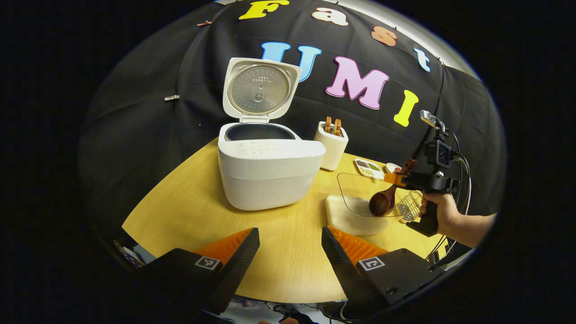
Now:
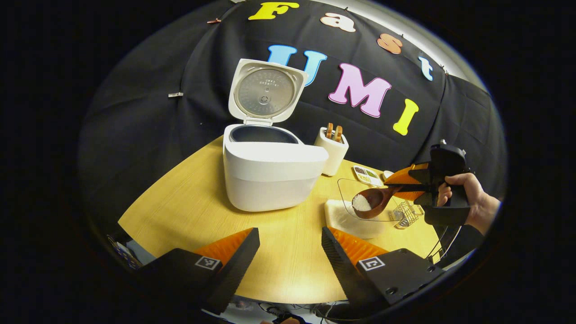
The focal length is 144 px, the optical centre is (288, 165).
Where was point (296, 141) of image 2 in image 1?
[293, 137]
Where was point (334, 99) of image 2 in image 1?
[332, 93]
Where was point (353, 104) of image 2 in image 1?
[352, 97]
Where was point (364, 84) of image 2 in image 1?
[361, 77]
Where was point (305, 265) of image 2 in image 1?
[306, 264]
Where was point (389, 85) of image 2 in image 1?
[386, 77]
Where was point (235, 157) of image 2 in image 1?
[229, 156]
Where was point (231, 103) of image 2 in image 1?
[225, 102]
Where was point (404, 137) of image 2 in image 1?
[406, 128]
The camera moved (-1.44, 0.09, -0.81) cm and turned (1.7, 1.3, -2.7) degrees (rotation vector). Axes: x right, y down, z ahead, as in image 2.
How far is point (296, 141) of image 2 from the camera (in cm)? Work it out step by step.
Same point in image 1: (293, 137)
Lens distortion: small
With the camera's turn undone = (293, 137) rotated by (-1.7, -1.3, 2.7) degrees = (291, 142)
Disparity in x = 291 - 296 = -5 px, too small to triangulate
Depth by eye ≈ 43.9 cm
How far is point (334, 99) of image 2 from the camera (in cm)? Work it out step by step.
Same point in image 1: (332, 93)
Lens distortion: too large to triangulate
Depth by eye ≈ 69.9 cm
